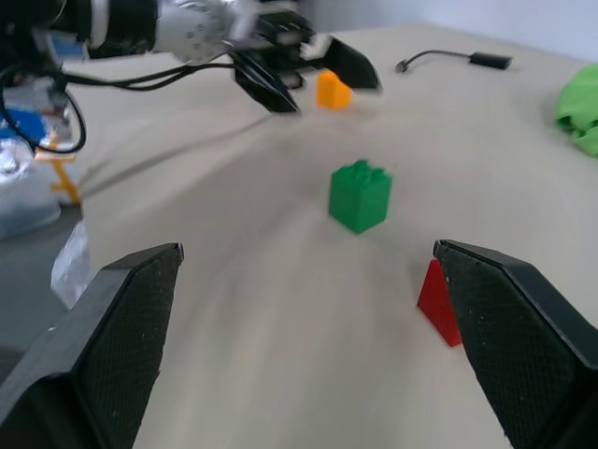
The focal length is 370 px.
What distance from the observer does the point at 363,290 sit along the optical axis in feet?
0.74

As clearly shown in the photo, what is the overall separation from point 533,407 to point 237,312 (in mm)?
169

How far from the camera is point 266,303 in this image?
0.22 meters

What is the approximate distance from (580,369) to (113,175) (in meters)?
0.35

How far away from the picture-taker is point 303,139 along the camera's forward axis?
38.5 centimetres

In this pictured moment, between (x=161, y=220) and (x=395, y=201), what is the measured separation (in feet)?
0.60

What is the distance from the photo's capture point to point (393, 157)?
35.1 centimetres

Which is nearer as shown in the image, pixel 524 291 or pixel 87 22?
pixel 524 291

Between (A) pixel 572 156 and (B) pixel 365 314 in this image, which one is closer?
(B) pixel 365 314

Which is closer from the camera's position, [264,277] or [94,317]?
[94,317]

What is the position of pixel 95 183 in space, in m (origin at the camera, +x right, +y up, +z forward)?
(-0.172, 0.033, 0.326)

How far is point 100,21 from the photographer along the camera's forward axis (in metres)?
0.27

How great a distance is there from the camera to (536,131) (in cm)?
39.8

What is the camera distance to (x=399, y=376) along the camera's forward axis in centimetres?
18.1

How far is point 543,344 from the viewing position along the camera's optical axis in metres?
0.06

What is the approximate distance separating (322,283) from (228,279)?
59 millimetres

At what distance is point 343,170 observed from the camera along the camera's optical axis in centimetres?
25.8

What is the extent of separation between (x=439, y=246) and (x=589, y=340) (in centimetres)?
4.6

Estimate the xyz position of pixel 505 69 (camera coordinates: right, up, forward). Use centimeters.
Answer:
(33.7, 23.8, 57.7)

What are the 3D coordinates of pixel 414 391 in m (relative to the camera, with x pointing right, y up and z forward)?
(0.059, -0.081, 0.175)

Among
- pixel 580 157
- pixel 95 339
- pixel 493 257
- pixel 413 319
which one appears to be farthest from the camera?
pixel 580 157

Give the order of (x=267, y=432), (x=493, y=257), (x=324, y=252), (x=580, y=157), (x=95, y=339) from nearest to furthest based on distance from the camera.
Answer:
(x=95, y=339) < (x=493, y=257) < (x=267, y=432) < (x=324, y=252) < (x=580, y=157)

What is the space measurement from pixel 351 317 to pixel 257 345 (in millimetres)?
55
